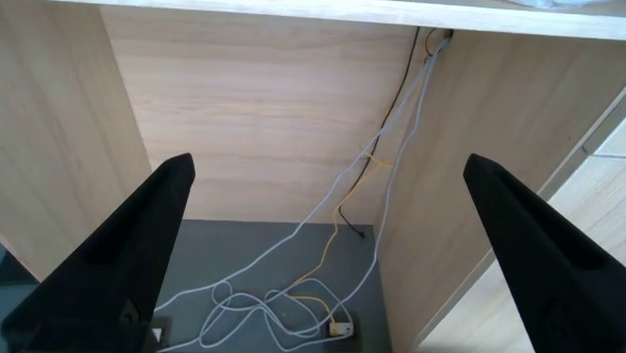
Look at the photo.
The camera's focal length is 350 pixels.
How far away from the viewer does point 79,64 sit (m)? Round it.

roughly 0.70 metres

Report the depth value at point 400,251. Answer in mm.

roughly 993 millimetres

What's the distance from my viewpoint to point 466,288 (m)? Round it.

roughly 0.66 metres

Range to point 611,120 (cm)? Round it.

roughly 40 centimetres

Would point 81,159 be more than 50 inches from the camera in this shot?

nope

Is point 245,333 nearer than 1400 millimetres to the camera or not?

yep

